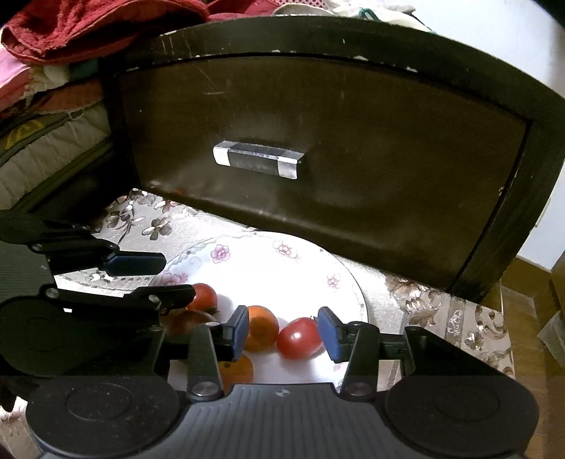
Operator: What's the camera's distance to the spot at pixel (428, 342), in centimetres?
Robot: 7.5 cm from the camera.
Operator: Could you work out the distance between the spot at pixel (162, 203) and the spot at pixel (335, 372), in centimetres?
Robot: My estimate is 30.7 cm.
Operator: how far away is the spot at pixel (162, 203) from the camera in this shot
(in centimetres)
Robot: It's roughly 33.5 cm from the lens.
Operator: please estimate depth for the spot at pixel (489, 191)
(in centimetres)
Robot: Close to 16.5 cm.
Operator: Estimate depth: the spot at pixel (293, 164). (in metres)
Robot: Estimated at 0.218 m.
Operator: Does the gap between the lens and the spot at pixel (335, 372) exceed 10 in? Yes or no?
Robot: No.
